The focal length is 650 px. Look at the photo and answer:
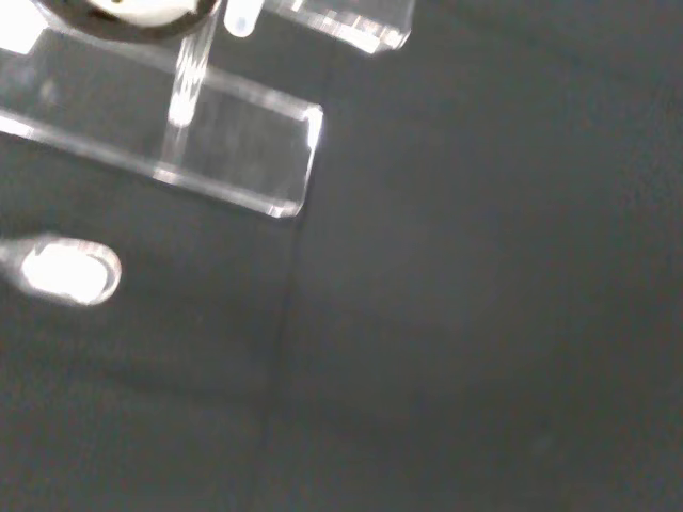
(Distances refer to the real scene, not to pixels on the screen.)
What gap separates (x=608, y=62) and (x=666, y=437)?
38.1 cm

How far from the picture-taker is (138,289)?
0.414 m

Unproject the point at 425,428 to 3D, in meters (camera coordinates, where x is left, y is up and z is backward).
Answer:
(-0.056, -0.118, -0.451)

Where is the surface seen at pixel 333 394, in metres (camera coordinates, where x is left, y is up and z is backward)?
(0.007, -0.092, -0.435)

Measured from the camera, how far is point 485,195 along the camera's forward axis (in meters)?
0.549

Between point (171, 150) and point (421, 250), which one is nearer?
point (171, 150)

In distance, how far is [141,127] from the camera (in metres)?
0.456

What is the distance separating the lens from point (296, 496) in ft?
1.323

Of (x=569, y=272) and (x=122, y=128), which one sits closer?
(x=122, y=128)

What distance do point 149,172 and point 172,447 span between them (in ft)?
0.601

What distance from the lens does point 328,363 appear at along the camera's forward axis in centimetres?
44.2

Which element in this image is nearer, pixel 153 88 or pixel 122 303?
pixel 122 303

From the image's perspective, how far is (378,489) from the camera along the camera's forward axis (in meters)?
0.424

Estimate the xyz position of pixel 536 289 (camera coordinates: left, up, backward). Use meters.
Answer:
(-0.156, -0.026, -0.531)

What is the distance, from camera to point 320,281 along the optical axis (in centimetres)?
46.3

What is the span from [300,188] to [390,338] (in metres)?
0.129

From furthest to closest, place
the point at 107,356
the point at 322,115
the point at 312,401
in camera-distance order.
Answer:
the point at 322,115
the point at 312,401
the point at 107,356

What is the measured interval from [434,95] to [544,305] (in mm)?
204

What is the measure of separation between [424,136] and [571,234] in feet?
0.508

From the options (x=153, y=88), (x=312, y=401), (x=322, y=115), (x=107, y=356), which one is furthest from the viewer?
(x=322, y=115)

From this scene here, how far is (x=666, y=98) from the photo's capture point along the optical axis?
0.694 meters

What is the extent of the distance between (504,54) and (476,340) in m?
0.294

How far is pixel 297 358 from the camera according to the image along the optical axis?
435 mm
